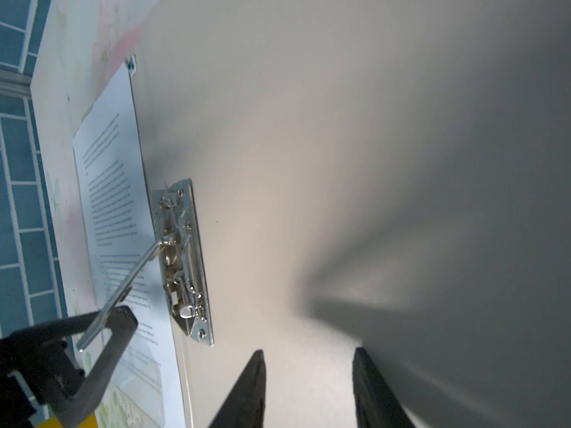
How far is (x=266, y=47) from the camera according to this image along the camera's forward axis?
0.111m

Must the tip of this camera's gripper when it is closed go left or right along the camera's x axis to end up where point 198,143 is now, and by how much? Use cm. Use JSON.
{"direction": "left", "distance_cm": 5.8}

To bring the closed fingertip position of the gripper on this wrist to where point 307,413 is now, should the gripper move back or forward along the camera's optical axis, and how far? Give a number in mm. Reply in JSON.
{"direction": "forward", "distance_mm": 19}

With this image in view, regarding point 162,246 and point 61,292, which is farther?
point 61,292

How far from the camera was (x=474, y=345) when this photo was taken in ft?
0.218

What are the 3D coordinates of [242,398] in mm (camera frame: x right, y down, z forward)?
(-12, 50, 68)

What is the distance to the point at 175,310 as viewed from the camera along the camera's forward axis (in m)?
0.184

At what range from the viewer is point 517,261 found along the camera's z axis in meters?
0.059

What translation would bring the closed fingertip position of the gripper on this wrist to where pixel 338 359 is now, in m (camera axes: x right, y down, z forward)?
(0.015, 0.003, 0.005)

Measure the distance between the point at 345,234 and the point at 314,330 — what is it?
0.145ft

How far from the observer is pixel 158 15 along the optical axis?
0.560ft

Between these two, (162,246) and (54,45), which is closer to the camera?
(162,246)

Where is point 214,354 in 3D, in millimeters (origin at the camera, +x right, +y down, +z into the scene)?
(-46, 87, 160)

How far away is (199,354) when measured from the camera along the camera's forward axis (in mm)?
174

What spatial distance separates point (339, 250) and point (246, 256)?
0.182 ft

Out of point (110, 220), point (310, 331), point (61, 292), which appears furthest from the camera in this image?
point (61, 292)

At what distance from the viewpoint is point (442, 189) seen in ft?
0.228

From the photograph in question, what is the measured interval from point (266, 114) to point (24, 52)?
0.641 meters

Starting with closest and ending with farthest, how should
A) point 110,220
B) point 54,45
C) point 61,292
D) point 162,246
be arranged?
point 162,246, point 110,220, point 54,45, point 61,292

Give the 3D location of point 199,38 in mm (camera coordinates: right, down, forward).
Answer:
(-47, -91, 142)

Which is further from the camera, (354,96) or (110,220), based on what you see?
(110,220)

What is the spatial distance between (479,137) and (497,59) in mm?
18

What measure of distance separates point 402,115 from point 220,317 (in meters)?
0.141

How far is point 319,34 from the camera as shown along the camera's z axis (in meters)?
0.093

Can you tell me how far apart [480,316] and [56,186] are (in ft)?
1.994

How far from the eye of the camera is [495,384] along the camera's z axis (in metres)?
0.063

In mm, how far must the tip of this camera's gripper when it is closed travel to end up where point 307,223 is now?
51
